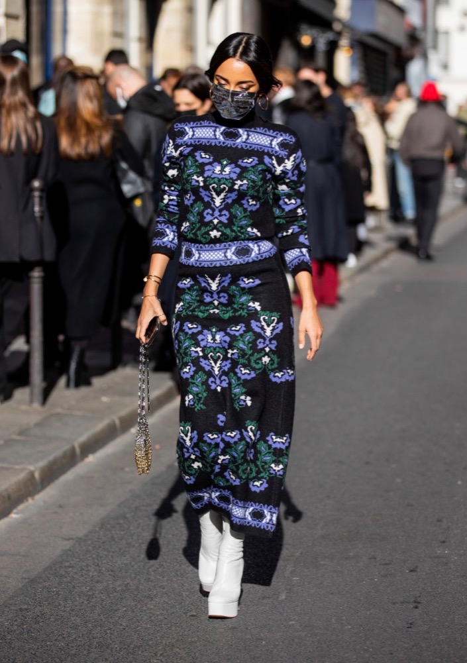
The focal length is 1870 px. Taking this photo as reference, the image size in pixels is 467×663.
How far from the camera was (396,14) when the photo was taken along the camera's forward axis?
55859mm

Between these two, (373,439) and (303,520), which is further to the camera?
(373,439)

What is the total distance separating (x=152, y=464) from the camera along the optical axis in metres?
9.62

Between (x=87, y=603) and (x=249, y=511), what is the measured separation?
727 millimetres

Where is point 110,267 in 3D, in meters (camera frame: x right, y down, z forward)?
(-0.77, -0.40, 11.64)

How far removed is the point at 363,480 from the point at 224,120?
325 centimetres

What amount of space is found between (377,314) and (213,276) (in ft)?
35.7

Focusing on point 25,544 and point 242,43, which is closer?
point 242,43

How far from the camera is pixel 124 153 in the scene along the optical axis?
11579 mm

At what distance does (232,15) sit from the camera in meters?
34.4

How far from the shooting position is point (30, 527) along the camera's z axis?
26.6 ft

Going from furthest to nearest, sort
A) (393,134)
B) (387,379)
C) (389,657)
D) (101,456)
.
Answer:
(393,134)
(387,379)
(101,456)
(389,657)

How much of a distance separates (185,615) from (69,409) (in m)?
4.11

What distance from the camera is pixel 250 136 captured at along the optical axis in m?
6.27

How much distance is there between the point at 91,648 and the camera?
240 inches

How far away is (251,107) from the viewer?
625 cm

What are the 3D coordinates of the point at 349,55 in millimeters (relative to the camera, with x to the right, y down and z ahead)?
(3149, -7486, 50735)

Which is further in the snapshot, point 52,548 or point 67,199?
point 67,199

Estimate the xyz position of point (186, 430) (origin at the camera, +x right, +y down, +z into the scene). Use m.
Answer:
(-0.16, 0.34, 6.44)

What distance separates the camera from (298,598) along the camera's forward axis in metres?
6.78

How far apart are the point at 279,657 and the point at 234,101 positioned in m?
1.83

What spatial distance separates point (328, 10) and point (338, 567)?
121 ft

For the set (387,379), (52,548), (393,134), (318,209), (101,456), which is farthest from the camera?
(393,134)
